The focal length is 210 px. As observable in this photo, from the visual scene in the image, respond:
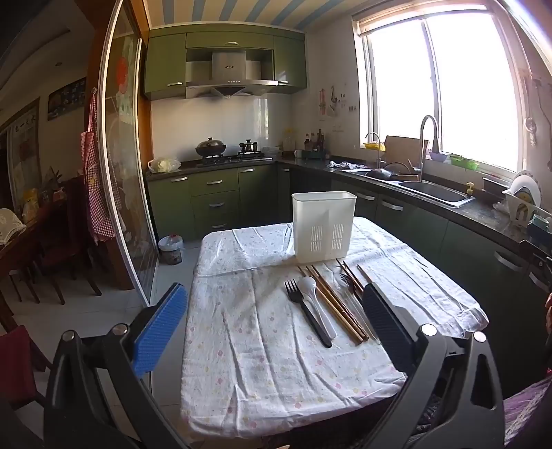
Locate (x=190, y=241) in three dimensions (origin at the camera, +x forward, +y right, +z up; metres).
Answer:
(2.046, -0.852, -0.158)

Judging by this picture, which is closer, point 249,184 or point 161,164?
point 161,164

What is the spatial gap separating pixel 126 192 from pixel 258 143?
5.756 feet

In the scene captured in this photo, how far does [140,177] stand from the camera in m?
1.547

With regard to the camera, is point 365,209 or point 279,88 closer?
point 365,209

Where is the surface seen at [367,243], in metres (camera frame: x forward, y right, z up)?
(0.583, 0.274, -0.050)

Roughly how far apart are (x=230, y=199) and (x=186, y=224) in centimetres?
49.8

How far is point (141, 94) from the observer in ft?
4.992

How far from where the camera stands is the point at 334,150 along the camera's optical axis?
6.694 feet

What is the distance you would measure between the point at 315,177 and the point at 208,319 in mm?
1329

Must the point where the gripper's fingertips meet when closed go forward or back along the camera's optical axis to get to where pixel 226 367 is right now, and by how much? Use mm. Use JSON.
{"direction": "forward", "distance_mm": 122}

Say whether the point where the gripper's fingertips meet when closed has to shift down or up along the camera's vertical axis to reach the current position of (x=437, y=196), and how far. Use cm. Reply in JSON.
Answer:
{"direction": "up", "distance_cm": 21.2}

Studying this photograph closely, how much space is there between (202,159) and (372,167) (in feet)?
5.393

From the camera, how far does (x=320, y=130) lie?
2030mm

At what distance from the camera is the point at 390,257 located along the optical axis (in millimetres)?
506

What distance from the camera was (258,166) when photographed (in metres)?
2.037

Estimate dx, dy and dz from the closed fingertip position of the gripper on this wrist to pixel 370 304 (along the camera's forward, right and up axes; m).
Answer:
(-0.038, 0.048, -0.004)

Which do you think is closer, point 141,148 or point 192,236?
point 141,148

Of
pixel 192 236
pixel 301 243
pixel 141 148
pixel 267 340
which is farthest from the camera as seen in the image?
pixel 192 236

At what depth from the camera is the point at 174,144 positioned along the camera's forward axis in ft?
6.894

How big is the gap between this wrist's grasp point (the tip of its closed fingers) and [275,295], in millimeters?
289

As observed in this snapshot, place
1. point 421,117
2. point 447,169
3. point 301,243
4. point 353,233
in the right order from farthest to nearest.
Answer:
point 421,117, point 447,169, point 353,233, point 301,243

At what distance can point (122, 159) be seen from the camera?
1101 millimetres

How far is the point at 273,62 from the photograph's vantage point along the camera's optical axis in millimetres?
1814

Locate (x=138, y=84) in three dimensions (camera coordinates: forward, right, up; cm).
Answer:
(136.8, -129.3, 135.4)

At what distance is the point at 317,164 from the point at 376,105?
82.0 centimetres

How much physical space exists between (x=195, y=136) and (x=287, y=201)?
130.8 centimetres
